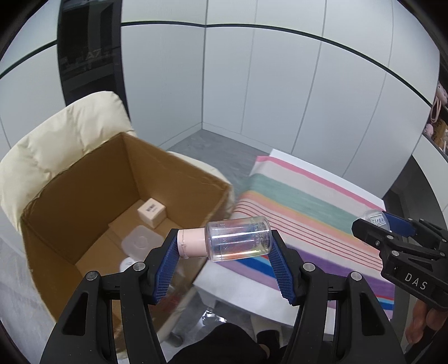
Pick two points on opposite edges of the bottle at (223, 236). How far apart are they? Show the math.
Real size ≈ 2.6 cm
Edges: (222, 220), (226, 260)
Size in the image = √((226 - 222)² + (260 - 220)²) = 40 px
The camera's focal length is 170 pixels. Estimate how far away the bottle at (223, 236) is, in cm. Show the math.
Distance from the camera = focal length · real size / size in the image = 170 · 2.6 / 40 = 11.1 cm
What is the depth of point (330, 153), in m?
1.080
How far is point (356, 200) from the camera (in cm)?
46.7
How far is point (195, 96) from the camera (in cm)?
132.0
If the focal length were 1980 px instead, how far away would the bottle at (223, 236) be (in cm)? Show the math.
Distance from the camera = focal length · real size / size in the image = 1980 · 2.6 / 40 = 128.7 cm
